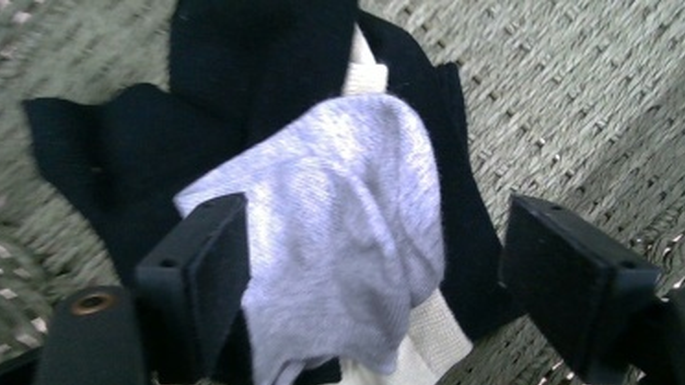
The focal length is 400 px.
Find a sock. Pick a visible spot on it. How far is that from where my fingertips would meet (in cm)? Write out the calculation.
Where the fingertips would meet: at (385, 228), depth ~ 11.2 cm
Sock: at (337, 183), depth ~ 12.3 cm
Ahead = object depth - fingertip depth = 12.3 - 11.2 = 1.1 cm
Right of the fingertips ~ -1.4 cm
Down from the fingertips ~ -1.4 cm
Straight-line distance = sqrt(ahead**2 + right**2 + down**2) = sqrt(1.1**2 + (-1.4)**2 + (-1.4)**2) = 2.3 cm
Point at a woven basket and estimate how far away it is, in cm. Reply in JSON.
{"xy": [601, 78], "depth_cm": 17.7}
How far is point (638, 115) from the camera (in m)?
0.18
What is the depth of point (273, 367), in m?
0.13
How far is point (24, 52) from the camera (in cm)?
16.4
